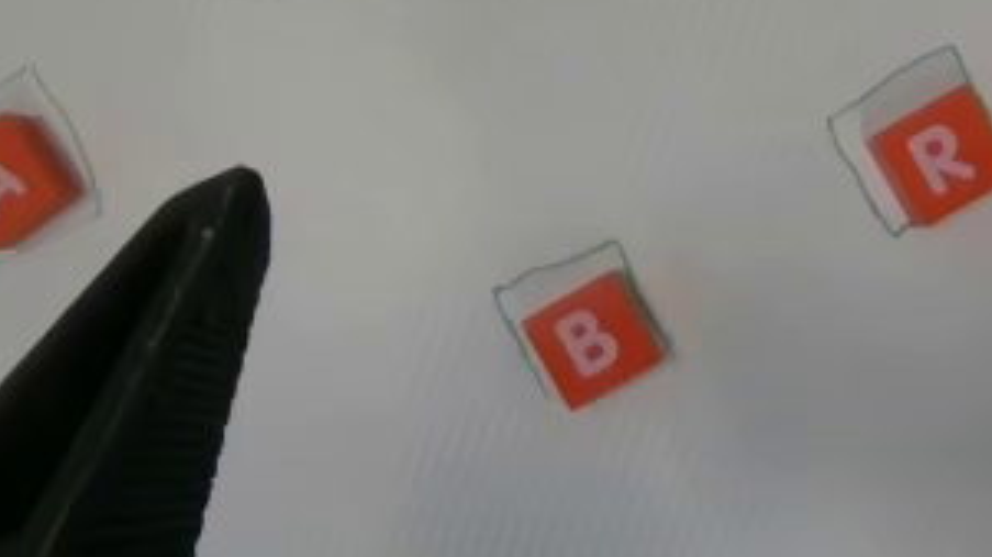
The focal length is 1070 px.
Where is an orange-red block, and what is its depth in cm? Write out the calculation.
Pixel: (591, 337)
Endpoints: (546, 368), (640, 314)
Size in pixels = √((640 - 546)² + (368 - 314)²) = 108 px
True size ≈ 3.0 cm
Depth = focal length · true size / size in pixels = 1070 · 3.0 / 108 = 29.7 cm
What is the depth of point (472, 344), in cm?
31.5
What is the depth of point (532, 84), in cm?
31.2
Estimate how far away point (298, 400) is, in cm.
31.9
